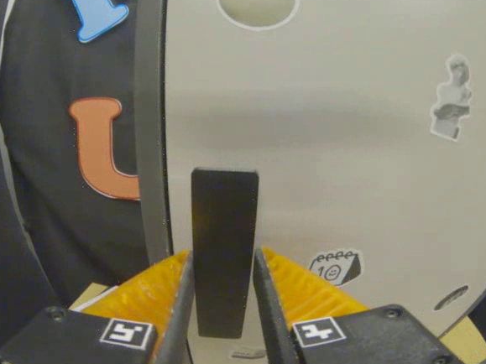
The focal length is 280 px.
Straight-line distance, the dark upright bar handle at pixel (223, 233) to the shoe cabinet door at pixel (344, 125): 10 cm.
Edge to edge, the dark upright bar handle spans 3 cm.
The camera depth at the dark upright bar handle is 13 cm.
